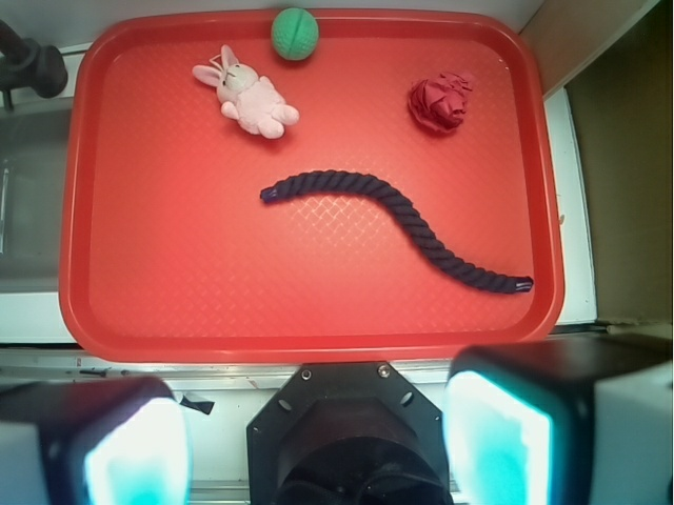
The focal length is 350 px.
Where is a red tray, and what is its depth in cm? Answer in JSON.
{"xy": [158, 273], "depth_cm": 28.2}
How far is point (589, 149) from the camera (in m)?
0.289
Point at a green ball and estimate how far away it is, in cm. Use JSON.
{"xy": [295, 33], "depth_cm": 27.2}
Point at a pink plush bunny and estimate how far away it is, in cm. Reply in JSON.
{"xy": [251, 98], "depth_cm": 26.4}
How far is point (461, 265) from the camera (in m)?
0.277
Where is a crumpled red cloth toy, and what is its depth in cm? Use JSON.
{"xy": [441, 102], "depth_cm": 26.0}
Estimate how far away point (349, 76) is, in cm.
29.8
